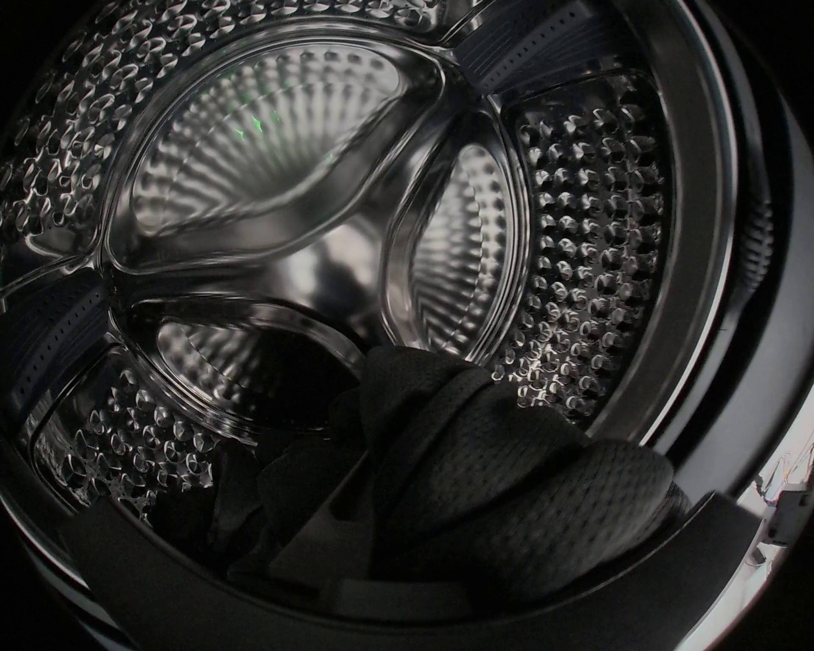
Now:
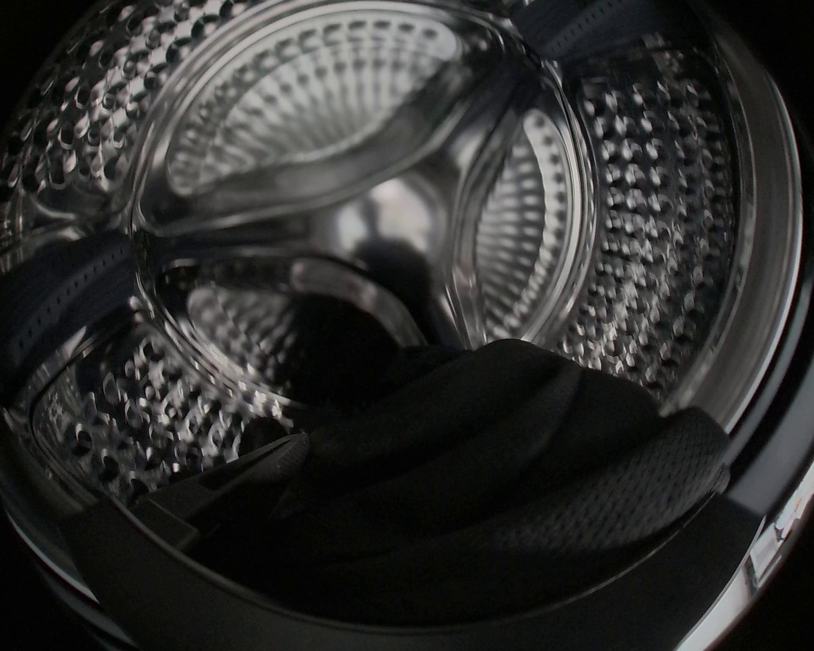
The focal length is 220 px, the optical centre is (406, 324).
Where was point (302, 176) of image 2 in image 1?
[254, 226]
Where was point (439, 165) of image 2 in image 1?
[379, 205]
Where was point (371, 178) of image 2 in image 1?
[317, 228]
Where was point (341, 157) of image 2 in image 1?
[289, 209]
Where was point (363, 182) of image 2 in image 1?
[310, 233]
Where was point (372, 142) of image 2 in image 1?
[316, 193]
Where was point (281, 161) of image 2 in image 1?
[235, 209]
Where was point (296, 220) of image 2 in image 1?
[250, 268]
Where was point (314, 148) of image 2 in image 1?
[264, 199]
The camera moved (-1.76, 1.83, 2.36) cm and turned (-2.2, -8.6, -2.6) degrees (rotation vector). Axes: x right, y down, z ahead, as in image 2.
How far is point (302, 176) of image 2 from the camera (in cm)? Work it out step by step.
Same point in image 1: (254, 226)
Lens distortion: too large to triangulate
Depth ≈ 12.5 cm
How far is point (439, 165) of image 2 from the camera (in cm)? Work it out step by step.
Same point in image 1: (379, 205)
Lens distortion: too large to triangulate
Depth ≈ 13.8 cm
